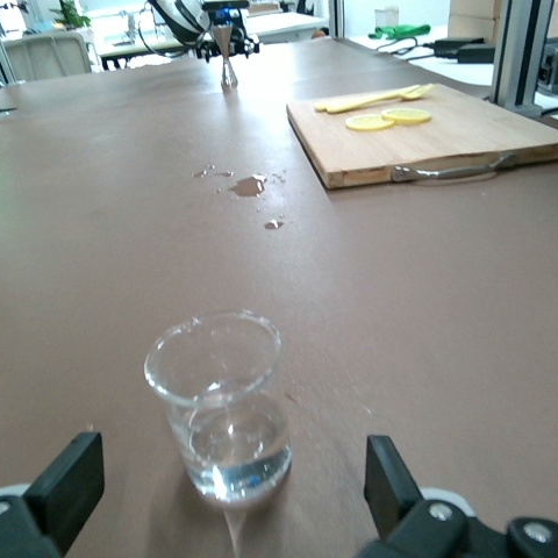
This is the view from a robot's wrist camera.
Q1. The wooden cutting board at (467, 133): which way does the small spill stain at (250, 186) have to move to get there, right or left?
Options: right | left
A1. right

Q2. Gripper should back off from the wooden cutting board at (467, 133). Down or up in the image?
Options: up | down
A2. down

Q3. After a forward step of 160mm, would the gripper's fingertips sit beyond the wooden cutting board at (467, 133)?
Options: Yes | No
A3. No

